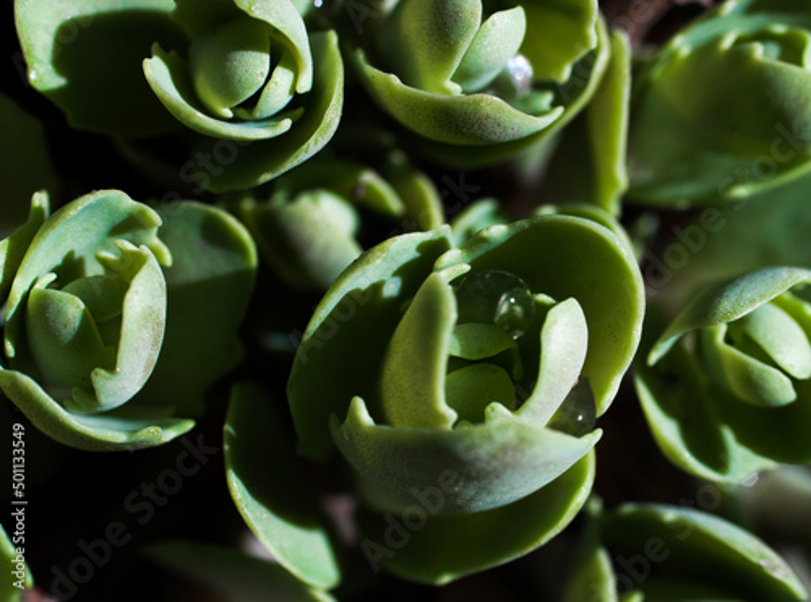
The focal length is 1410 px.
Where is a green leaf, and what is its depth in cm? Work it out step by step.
Location: (456, 460)
Opposite edges: (343, 453), (583, 456)
Size in pixels = sqrt((583 - 343)^2 + (456 - 453)^2) = 240 px
True size ≈ 1.8 cm
Depth = focal length * true size / size in pixels = 1410 * 1.8 / 240 = 10.6 cm
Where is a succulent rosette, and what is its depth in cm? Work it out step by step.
Location: (461, 388)
Opposite edges: (289, 563), (617, 239)
Size in pixels = sqrt((617 - 289)^2 + (563 - 239)^2) = 461 px
True size ≈ 3.7 cm
Depth = focal length * true size / size in pixels = 1410 * 3.7 / 461 = 11.3 cm
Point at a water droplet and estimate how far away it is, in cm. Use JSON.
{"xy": [495, 301], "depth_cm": 11.1}
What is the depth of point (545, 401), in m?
0.10
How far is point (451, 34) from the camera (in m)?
0.11
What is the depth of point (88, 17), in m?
0.12
